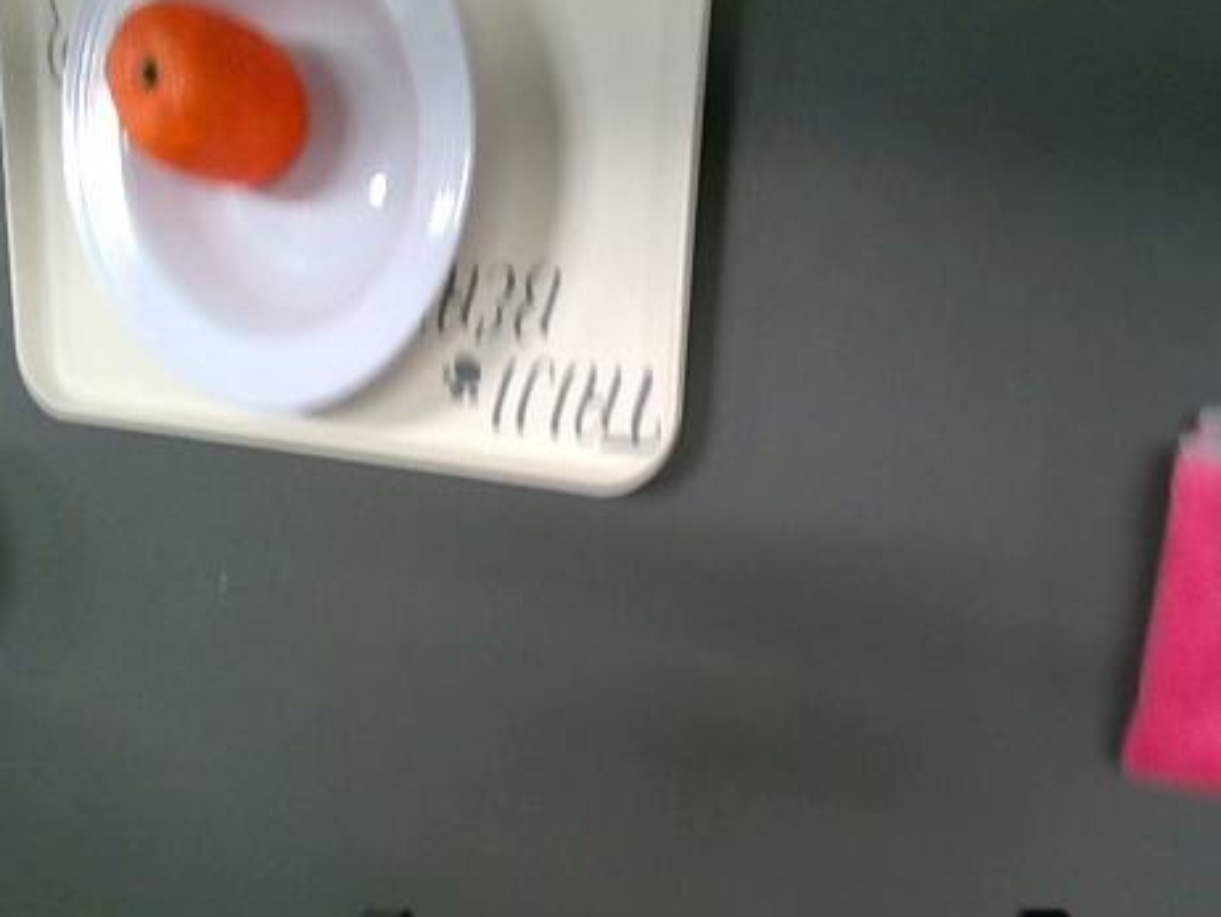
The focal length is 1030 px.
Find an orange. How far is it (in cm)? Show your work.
Pixel: (207, 93)
Edges: (174, 167), (238, 19)
Size in the image = √((238 - 174)² + (167 - 19)²) = 161 px
Real size ≈ 6.5 cm
Depth = focal length · real size / size in the image = 1030 · 6.5 / 161 = 41.6 cm
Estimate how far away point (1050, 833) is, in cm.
37.5
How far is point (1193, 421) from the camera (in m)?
0.336
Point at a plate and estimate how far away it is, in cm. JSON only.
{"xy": [284, 292], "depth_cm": 46.4}
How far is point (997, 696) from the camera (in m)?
0.374
